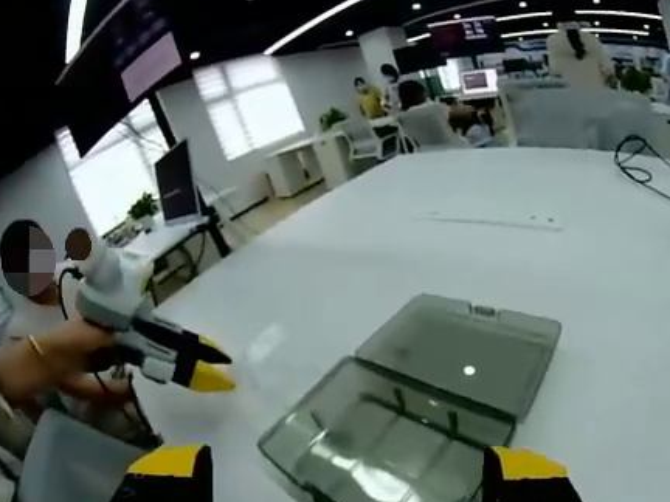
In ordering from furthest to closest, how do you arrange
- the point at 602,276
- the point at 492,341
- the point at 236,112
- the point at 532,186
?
the point at 236,112 > the point at 532,186 > the point at 602,276 > the point at 492,341

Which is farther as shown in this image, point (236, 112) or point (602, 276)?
point (236, 112)

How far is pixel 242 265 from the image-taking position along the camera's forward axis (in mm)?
748

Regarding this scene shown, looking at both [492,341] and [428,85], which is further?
[428,85]

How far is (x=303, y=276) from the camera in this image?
574mm

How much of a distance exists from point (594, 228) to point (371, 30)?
600.8 cm

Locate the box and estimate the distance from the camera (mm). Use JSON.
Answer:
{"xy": [408, 408], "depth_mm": 252}

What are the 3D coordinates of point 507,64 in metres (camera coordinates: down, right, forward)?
(-3.639, 3.083, 4.778)

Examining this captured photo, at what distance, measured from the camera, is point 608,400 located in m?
0.177

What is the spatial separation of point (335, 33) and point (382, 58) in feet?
3.169

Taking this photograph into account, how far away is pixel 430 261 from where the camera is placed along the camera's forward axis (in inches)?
18.67

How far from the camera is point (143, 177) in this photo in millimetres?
4045

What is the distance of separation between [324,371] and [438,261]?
0.237 metres

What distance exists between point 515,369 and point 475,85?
287.6 cm

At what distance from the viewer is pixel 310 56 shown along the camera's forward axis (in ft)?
17.845

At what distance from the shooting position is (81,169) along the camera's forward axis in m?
3.462

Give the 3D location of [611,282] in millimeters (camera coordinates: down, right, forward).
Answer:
(22, 329, 288)

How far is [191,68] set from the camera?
14.113 feet
